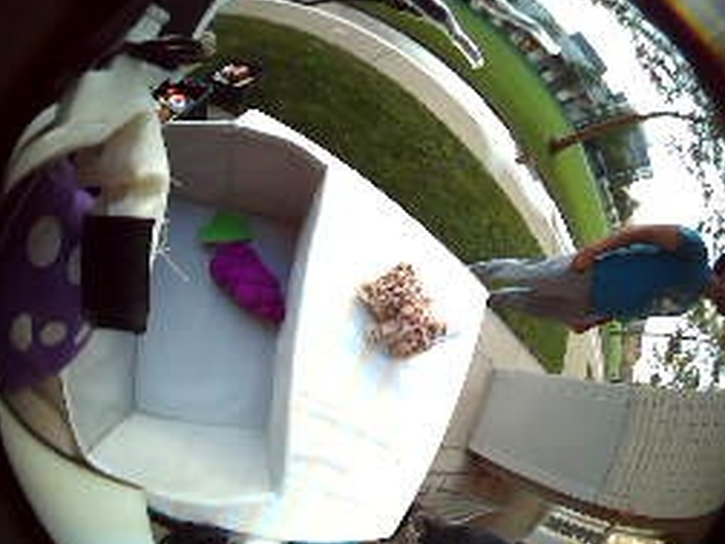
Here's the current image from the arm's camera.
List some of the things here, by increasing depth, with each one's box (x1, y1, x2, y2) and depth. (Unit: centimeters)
- purple polka dot cloth: [210, 242, 285, 322]; 23.5 cm
- white open box: [63, 112, 486, 541]; 30.9 cm
- leopard print plush toy: [360, 262, 446, 357]; 33.8 cm

